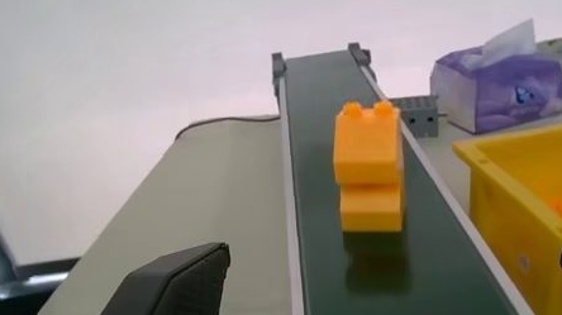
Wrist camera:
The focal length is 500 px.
- The block at column 368, row 158 — how wide is it in reality (centimetres)?
- roughly 3.1 cm
